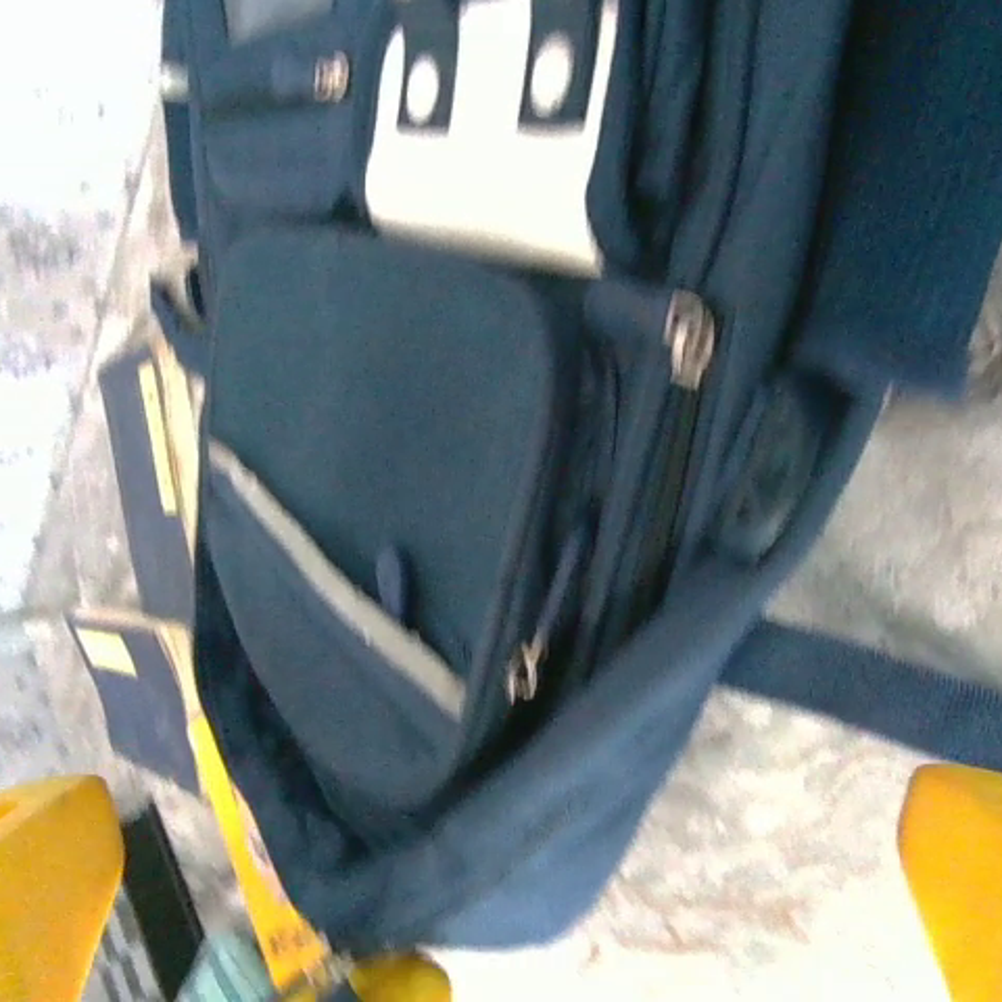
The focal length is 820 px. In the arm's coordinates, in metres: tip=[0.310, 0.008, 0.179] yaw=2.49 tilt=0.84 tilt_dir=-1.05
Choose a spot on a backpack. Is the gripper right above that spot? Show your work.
Backpack: at (570, 282)
Going straight down, the gripper lands at: (971, 562)
Gap right in the image ≈ -0.071 m
Gap up in the image ≈ 0.069 m
Image right, in the arm's axes = (cos(yaw), sin(yaw)) = (cos(2.49), sin(2.49)) = (-0.795, 0.606)
Image up, in the arm's axes = (-sin(yaw), cos(yaw)) = (-0.606, -0.795)
Move = gap right × image right + gap up × image up = -0.071 × (-0.795, 0.606) + 0.069 × (-0.606, -0.795) = (0.015, -0.098) m
Goal = tip + move = (0.310, 0.008) + (0.015, -0.098) = (0.325, -0.090) m
Distance to move = √(0.015² + (-0.098)²) = 0.099 m
Lined up (within 0.02 m)? 0.099 ≥ 0.02, so no
